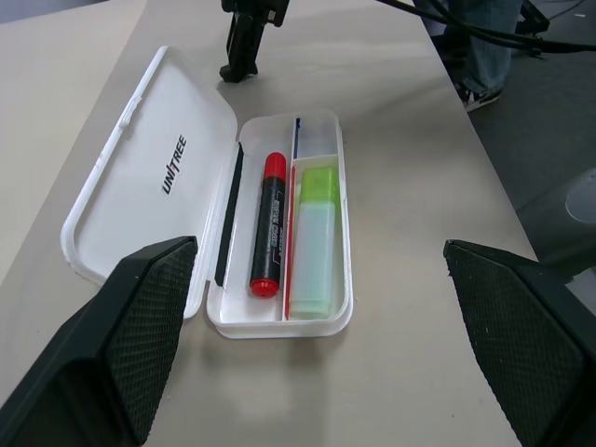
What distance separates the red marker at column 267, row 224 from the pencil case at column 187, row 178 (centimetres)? 5.4cm
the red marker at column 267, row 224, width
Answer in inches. 0.6in
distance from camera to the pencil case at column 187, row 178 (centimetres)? 20.9cm
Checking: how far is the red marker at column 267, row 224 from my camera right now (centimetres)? 22.5cm
